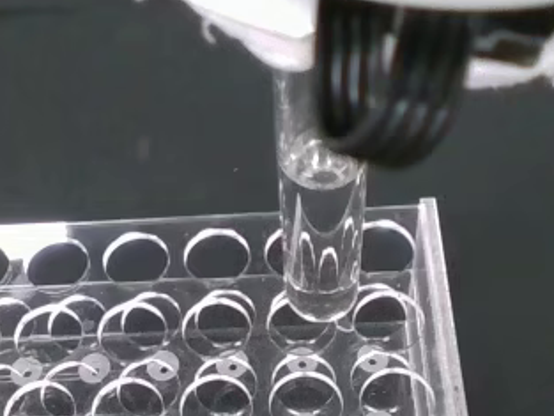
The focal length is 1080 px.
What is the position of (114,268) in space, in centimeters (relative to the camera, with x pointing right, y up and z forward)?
(-5.9, -2.2, 38.6)

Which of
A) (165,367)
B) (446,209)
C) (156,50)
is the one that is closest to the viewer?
(165,367)

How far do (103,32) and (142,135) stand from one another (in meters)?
0.063

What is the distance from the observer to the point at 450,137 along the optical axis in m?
0.429

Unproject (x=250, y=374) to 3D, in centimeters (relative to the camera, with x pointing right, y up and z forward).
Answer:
(-0.9, -5.6, 36.1)

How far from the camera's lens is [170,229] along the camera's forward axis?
0.366 meters

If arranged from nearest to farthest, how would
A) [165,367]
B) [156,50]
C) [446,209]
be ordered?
[165,367]
[446,209]
[156,50]

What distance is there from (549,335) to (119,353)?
147 millimetres

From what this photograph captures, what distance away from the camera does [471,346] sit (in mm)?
373

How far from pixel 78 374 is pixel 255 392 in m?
0.061

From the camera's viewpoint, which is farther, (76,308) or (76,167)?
(76,167)

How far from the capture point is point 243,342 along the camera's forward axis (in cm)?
36.9

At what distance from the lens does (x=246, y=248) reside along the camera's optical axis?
38.4 centimetres

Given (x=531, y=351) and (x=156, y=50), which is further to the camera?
(x=156, y=50)

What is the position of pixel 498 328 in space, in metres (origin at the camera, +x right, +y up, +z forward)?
(0.076, -0.042, 0.376)

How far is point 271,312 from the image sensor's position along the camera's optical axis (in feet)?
1.221

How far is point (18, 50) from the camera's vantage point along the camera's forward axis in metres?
0.467

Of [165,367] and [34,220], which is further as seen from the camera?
[34,220]

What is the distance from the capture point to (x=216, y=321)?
37.5 centimetres

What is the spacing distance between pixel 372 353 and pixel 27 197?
5.90 inches

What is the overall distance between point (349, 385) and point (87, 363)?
0.294 feet

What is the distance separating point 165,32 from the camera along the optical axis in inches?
18.49

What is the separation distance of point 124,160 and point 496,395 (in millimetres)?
169
